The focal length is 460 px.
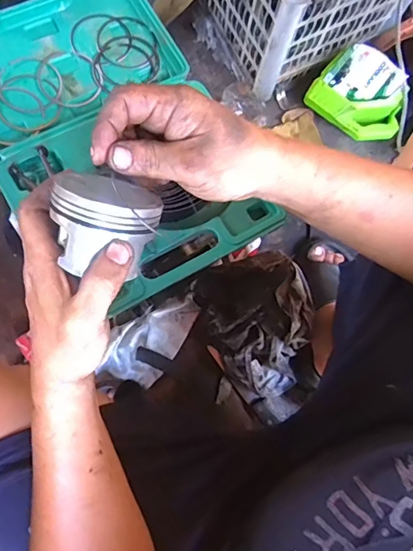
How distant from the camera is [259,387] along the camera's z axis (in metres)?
0.808

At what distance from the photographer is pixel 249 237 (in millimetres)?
513

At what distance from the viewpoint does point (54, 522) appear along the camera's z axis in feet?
1.020

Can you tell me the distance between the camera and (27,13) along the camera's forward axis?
0.563 m

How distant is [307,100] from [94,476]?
80.4 cm

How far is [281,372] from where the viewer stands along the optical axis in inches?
31.91

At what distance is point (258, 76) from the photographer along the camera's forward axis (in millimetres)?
891

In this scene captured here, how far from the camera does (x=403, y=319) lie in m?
0.466

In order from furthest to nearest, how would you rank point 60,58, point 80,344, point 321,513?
point 60,58 > point 321,513 > point 80,344

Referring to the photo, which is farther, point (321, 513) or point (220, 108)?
point (321, 513)

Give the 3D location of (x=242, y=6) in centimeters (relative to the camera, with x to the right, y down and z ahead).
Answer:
(6.3, -49.0, 82.7)

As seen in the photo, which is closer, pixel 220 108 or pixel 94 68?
pixel 220 108

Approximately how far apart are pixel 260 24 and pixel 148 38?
0.300 meters

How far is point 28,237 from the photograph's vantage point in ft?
0.969

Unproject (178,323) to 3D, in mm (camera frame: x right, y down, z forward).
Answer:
(-51, 85, 817)

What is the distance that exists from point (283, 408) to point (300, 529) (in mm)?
460

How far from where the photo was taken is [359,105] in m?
0.861

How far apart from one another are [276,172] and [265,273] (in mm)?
464

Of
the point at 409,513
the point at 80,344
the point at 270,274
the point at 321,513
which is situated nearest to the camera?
the point at 80,344

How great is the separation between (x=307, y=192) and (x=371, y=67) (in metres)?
0.661

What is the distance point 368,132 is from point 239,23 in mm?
319

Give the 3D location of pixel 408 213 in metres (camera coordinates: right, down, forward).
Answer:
(0.139, -0.044, 0.329)

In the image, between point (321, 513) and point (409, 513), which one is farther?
point (321, 513)
